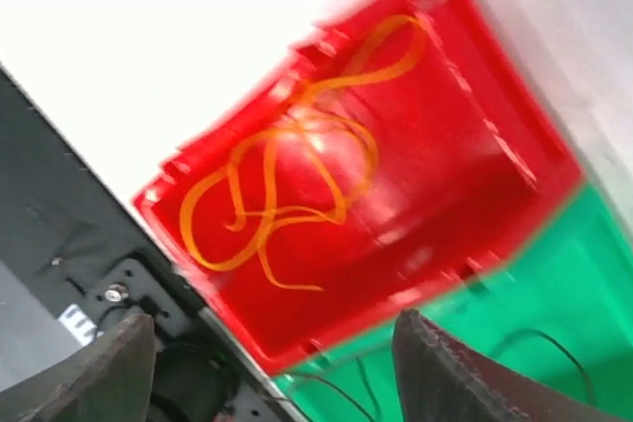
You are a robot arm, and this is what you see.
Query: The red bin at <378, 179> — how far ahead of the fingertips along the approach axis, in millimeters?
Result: 157 mm
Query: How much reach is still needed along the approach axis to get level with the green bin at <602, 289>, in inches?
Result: 3.0 in
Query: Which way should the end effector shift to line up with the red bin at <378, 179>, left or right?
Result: Right
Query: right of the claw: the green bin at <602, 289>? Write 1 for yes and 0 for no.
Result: 1
